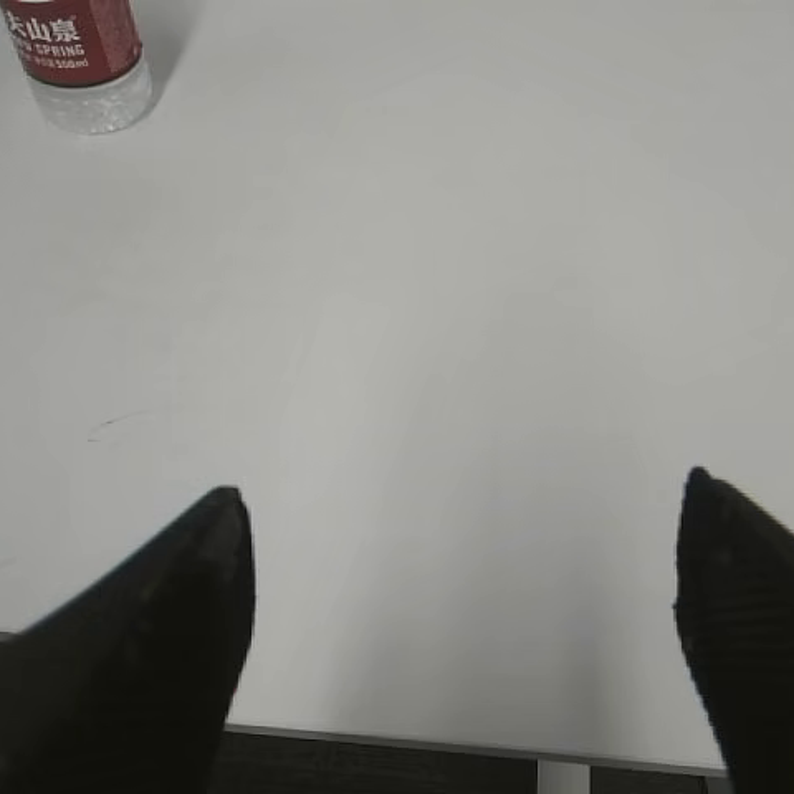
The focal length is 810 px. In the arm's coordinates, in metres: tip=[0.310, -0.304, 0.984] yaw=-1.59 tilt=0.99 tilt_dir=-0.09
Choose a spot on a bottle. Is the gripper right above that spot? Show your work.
Bottle: pixel (83, 57)
Spot straight below the gripper: (393, 741)
Gap right in the image ≈ -0.176 m
Gap up in the image ≈ 0.329 m
Image right, in the arm's axes = (cos(yaw), sin(yaw)) = (cos(-1.59), sin(-1.59)) = (-0.019, -1.000)
Image up, in the arm's axes = (-sin(yaw), cos(yaw)) = (1.000, -0.019)
Move = gap right × image right + gap up × image up = -0.176 × (-0.019, -1.000) + 0.329 × (1.000, -0.019) = (0.332, 0.170) m
Target = tip + move = (0.310, -0.304) + (0.332, 0.170) = (0.642, -0.134) m
Length of the move = √(0.332² + 0.170²) = 0.373 m
Lined up (within 0.02 m)? 0.373 ≥ 0.02, so no
